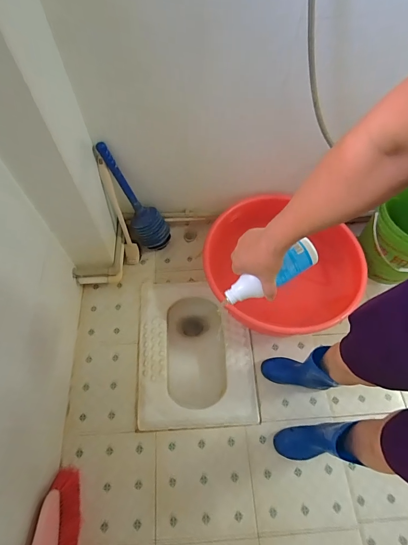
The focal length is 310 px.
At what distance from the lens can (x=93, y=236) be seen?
1.016 m

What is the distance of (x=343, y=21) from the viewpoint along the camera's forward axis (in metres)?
0.760

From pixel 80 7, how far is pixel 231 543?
147.0 centimetres

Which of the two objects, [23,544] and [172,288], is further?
[172,288]

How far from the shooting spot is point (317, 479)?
36.79 inches

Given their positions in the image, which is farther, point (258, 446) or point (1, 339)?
point (258, 446)

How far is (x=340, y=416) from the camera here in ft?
3.468

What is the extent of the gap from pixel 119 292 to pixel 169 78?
75.4 centimetres

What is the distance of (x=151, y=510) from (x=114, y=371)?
414mm

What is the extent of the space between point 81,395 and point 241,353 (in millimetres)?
557

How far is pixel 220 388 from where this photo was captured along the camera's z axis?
42.84 inches

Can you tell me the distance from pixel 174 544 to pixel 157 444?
0.806 ft

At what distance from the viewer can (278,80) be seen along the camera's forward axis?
3.205ft

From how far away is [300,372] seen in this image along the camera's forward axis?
3.298 feet

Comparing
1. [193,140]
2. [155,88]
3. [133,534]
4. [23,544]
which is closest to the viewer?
[23,544]

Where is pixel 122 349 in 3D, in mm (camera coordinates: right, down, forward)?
(-292, 274, 1110)

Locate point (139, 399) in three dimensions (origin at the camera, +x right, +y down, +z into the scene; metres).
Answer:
(-0.216, 0.425, 1.039)

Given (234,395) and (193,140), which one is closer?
(234,395)

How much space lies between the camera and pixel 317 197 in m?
0.371

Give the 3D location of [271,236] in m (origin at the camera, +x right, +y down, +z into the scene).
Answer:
(0.097, -0.052, 0.451)

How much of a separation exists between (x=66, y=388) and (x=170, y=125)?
98.1 centimetres

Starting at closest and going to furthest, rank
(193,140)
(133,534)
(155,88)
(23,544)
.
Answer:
(23,544) < (133,534) < (155,88) < (193,140)

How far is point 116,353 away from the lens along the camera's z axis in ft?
3.603
